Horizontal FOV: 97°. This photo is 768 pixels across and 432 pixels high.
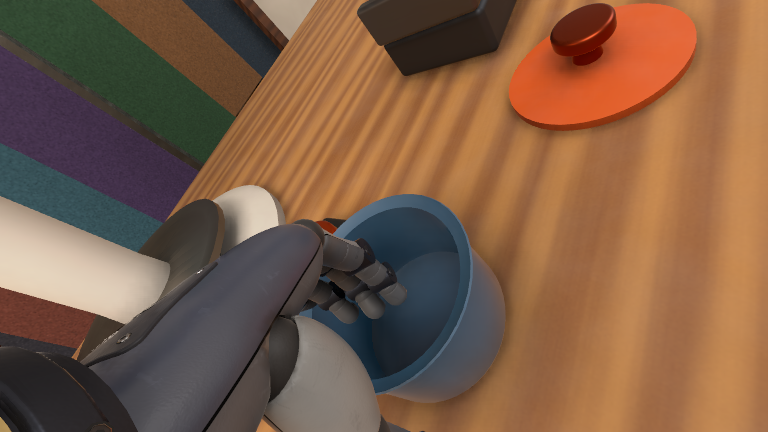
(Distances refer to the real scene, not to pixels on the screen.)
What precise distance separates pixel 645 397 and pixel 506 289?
97mm

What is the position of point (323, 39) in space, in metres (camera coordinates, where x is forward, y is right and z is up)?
(0.842, -0.150, 0.439)

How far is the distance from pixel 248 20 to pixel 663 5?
1.678m

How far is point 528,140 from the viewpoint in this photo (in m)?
0.313

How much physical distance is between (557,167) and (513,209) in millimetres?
50

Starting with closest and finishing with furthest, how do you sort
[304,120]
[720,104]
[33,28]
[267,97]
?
1. [720,104]
2. [304,120]
3. [267,97]
4. [33,28]

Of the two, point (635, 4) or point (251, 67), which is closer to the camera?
point (635, 4)

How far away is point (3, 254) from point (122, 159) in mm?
1074

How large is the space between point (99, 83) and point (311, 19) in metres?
0.806

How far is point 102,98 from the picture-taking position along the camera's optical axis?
3.973 feet

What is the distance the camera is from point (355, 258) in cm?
16.9

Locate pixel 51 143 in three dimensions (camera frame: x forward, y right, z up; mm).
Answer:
(1108, -1087, 237)

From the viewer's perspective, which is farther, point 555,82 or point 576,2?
point 576,2

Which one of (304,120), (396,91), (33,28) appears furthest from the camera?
(33,28)

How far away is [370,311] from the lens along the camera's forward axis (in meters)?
0.206

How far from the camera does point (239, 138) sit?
825 mm

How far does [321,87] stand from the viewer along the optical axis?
683 mm

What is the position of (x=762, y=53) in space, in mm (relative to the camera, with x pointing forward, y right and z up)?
(235, 262, 112)

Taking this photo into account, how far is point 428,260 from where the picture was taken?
0.304 m

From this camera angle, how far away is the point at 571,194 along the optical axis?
26.2 cm

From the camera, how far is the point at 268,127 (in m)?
0.745

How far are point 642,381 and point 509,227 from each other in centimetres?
13.0

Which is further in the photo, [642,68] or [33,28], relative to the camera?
[33,28]
